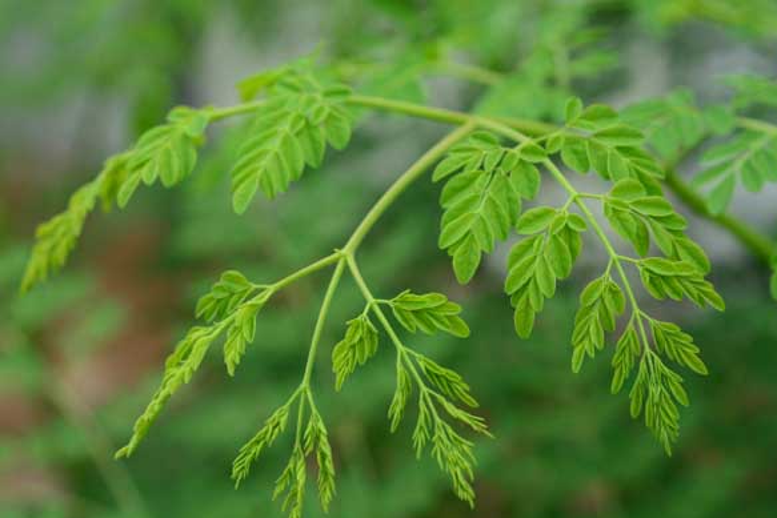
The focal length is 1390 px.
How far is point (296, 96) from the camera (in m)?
0.372
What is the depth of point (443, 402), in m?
0.331
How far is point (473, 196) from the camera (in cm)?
33.3
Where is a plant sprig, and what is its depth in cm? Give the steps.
Location: (465, 237)
Edges: (44, 243), (705, 274)
Apparent size = sqrt((705 - 44)**2 + (274 - 243)**2) = 662 px
True size ~ 16.0 cm
Distance = focal length * true size / apparent size = 1390 * 16.0 / 662 = 33.6 cm
